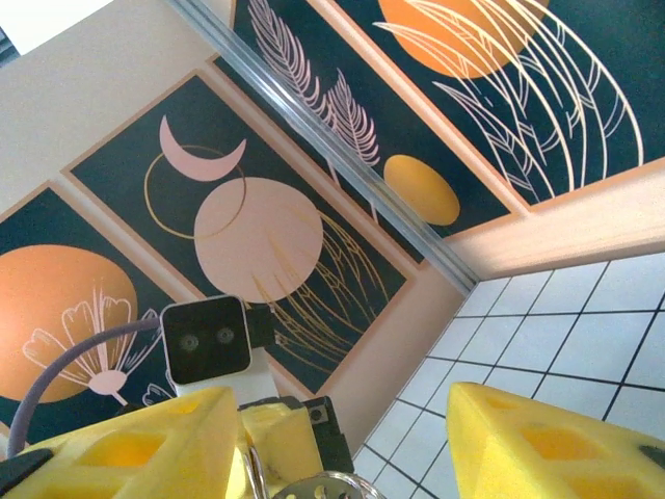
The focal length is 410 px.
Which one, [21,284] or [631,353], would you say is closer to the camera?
[631,353]

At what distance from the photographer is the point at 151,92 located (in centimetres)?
79.2

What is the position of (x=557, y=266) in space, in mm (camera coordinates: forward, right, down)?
(678, 374, 21)

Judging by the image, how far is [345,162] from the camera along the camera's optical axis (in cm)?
86.8

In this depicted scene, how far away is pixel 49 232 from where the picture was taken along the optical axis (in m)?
0.702

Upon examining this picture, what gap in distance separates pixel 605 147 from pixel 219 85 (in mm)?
689

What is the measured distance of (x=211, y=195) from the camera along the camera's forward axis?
31.37 inches

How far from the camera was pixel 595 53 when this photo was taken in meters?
0.423

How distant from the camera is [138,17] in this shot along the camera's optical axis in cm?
80.5

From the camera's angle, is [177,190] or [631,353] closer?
[631,353]

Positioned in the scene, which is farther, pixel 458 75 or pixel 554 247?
pixel 554 247

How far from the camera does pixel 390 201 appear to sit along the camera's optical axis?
2.879 ft

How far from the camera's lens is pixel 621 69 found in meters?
0.419

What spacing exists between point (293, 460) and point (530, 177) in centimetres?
58.2

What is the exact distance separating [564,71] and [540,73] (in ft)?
0.088

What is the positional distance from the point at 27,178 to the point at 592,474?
0.874m

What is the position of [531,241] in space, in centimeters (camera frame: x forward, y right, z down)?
(70.0, 34.2, -2.1)
